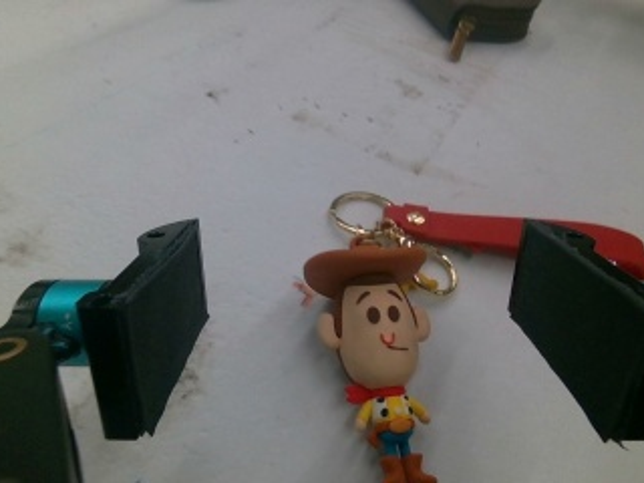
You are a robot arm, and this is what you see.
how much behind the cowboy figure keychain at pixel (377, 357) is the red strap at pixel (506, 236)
In this image, the red strap at pixel (506, 236) is behind the cowboy figure keychain at pixel (377, 357) by roughly 5.2 centimetres.

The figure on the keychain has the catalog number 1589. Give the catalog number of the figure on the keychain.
The figure's catalog number is 1589.

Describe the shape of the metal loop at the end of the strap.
Round ring

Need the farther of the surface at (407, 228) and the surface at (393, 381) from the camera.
Of the surface at (407, 228) and the surface at (393, 381), the one with the larger depth is the surface at (407, 228).

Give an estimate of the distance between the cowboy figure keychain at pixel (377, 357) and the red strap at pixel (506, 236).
The actual distance between the cowboy figure keychain at pixel (377, 357) and the red strap at pixel (506, 236) is close to 8.7 centimetres.

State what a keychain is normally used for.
Holding keys together

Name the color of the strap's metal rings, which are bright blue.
They are gold, not blue.

